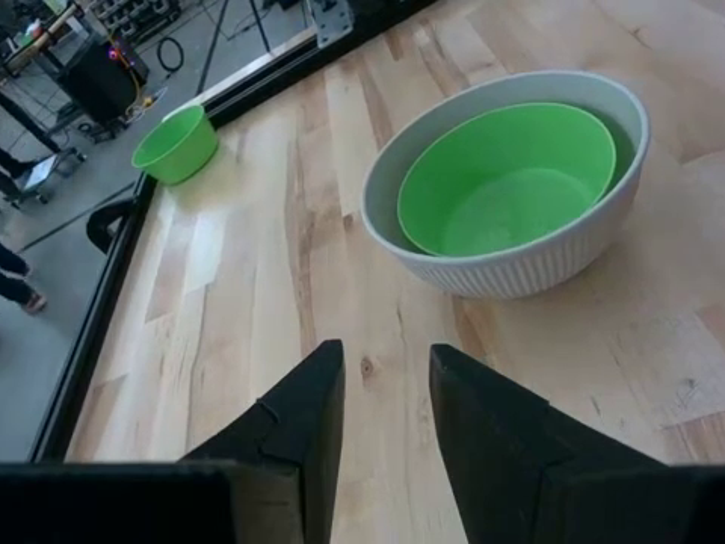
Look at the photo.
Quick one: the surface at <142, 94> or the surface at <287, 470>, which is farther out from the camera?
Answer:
the surface at <142, 94>
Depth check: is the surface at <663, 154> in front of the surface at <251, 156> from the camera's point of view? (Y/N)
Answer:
Y
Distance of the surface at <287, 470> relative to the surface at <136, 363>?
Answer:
around 42.5 cm
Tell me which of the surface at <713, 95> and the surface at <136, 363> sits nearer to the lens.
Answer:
the surface at <713, 95>
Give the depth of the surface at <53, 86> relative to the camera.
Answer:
around 350.3 cm
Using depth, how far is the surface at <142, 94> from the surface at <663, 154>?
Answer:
around 400.1 cm
